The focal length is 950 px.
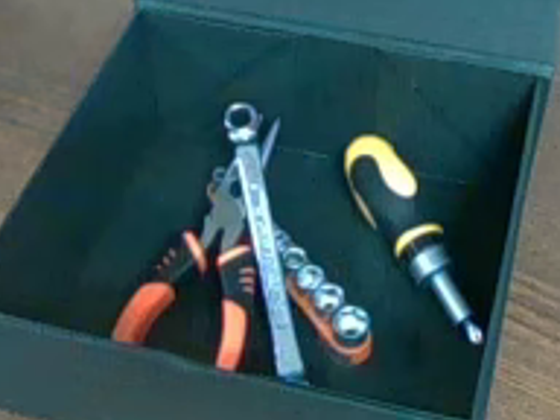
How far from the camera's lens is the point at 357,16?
467 millimetres

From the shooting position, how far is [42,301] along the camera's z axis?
1.399ft

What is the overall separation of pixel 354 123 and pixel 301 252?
0.077 meters

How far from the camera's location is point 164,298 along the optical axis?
0.418 m

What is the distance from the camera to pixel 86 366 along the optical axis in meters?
0.354

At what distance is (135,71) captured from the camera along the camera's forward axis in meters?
0.468

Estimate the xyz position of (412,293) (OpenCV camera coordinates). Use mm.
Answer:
(63, 39, 440)

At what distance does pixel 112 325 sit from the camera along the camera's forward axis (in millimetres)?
436

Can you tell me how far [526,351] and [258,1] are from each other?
0.211m

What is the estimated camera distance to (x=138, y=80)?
473 mm

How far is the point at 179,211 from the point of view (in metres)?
0.478

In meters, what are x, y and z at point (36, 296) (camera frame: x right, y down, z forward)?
(-0.105, 0.037, 0.419)

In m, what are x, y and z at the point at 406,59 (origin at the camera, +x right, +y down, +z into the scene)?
(0.059, -0.069, 0.434)

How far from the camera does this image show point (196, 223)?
0.472 metres
